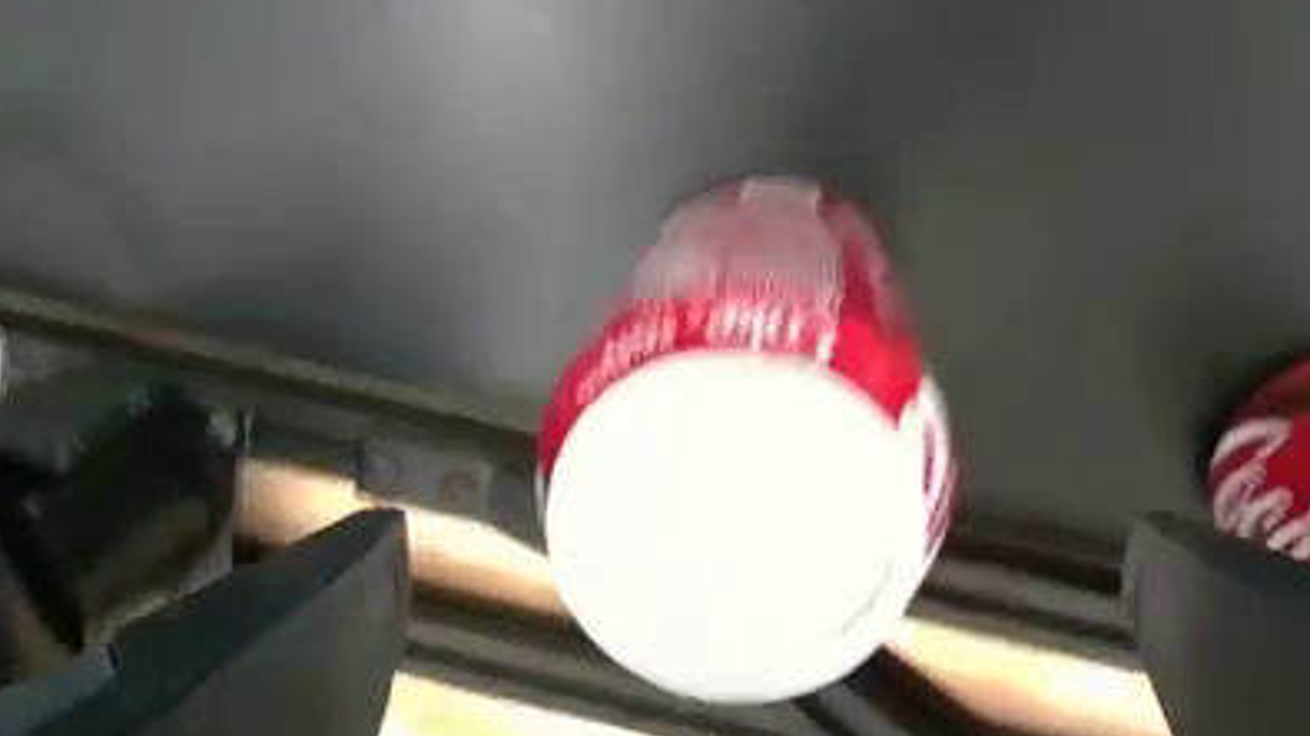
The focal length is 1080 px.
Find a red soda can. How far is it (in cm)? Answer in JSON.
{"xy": [741, 429], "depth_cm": 15.0}
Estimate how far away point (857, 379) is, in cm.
14.9
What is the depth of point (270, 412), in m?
0.283
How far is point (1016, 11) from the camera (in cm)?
24.6
